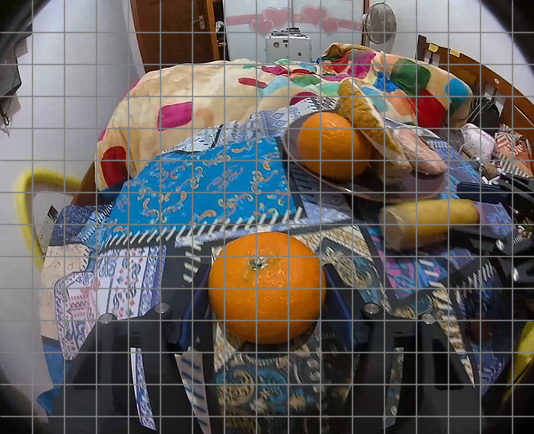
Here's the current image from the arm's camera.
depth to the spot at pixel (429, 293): 0.11 metres.
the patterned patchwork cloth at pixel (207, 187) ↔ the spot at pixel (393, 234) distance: 0.17 metres.
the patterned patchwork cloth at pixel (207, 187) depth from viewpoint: 0.20 metres.
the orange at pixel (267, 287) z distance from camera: 0.08 metres.
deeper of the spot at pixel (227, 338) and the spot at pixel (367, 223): The spot at pixel (367, 223).
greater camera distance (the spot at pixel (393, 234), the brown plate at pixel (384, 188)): The brown plate at pixel (384, 188).
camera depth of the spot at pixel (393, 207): 0.13 metres.
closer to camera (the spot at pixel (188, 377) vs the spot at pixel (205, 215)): The spot at pixel (188, 377).
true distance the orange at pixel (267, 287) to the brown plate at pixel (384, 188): 0.15 metres.
